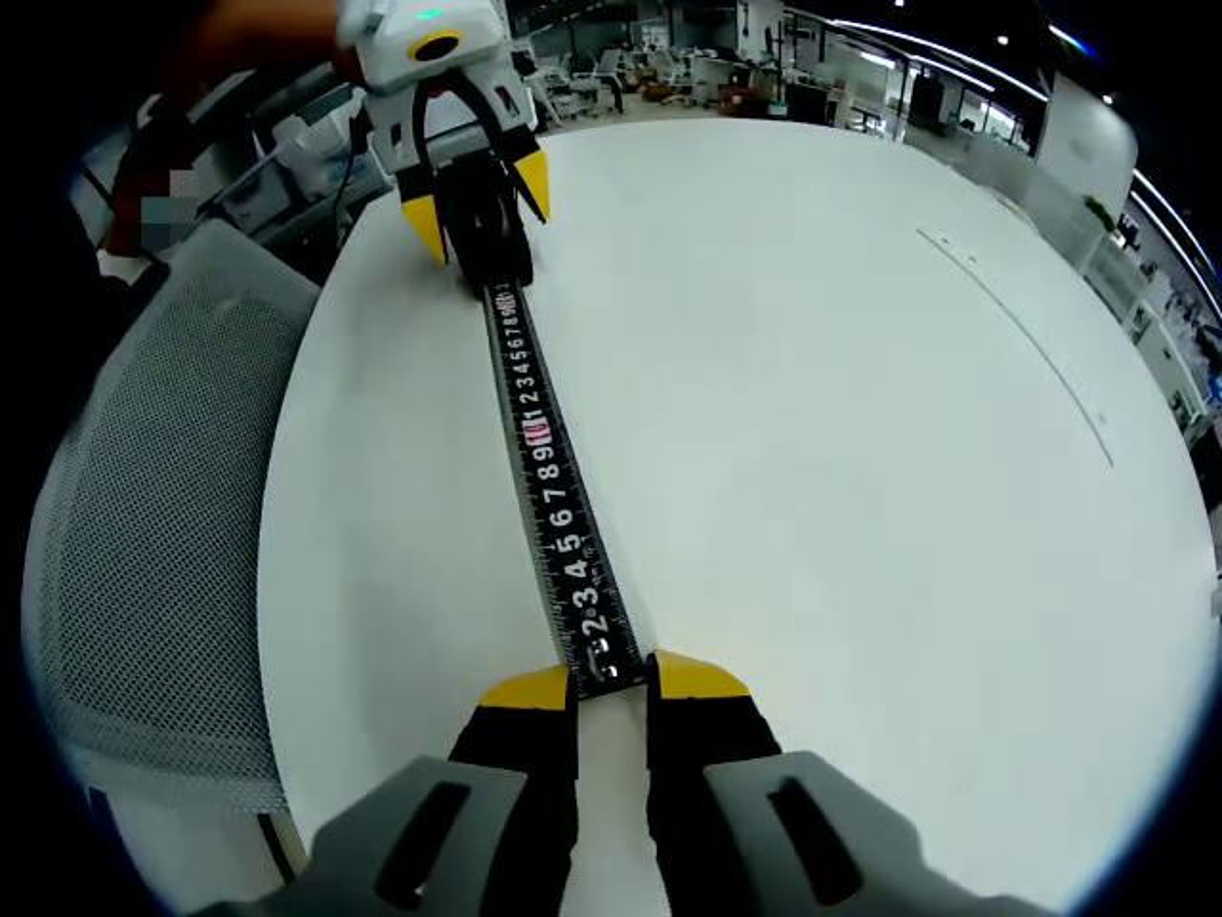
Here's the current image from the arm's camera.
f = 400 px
How far from the camera would you say the tape measure is, in cm? Roughly is fine. Around 12 centimetres.
Am I right that the tape measure is wider than 1 centimetre? Yes
